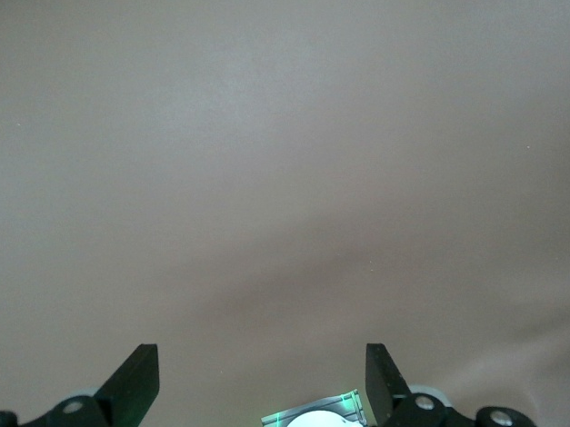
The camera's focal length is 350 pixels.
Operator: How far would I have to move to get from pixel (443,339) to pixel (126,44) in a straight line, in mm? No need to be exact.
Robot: 752
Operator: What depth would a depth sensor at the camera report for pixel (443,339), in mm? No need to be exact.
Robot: 670
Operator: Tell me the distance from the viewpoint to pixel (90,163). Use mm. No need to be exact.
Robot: 566
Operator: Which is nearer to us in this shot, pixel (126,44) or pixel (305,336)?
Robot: pixel (126,44)
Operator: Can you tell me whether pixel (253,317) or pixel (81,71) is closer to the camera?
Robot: pixel (81,71)
